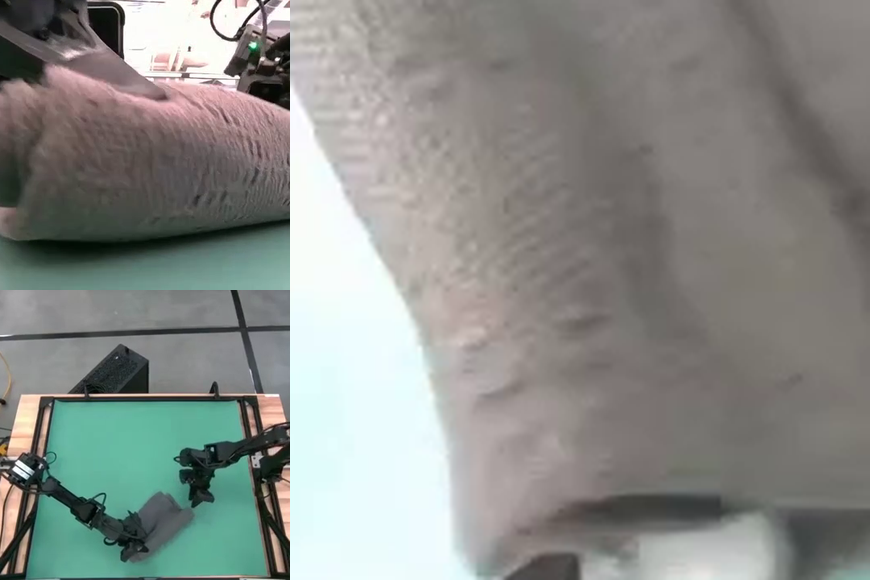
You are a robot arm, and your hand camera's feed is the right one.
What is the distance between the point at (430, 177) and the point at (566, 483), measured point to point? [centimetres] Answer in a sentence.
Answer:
The point at (430, 177) and the point at (566, 483) sit about 4.8 centimetres from each other.
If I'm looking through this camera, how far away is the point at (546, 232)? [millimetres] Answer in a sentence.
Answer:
The camera sees the point at (546, 232) at a depth of 153 millimetres.
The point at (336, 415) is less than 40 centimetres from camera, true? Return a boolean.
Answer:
true
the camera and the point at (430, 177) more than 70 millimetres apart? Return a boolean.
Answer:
true
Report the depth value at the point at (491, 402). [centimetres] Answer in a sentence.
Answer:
The z-distance from the camera to the point at (491, 402) is 14.5 centimetres.
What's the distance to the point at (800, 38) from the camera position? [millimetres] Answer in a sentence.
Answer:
Relative to the camera, the point at (800, 38) sits at a depth of 180 millimetres.
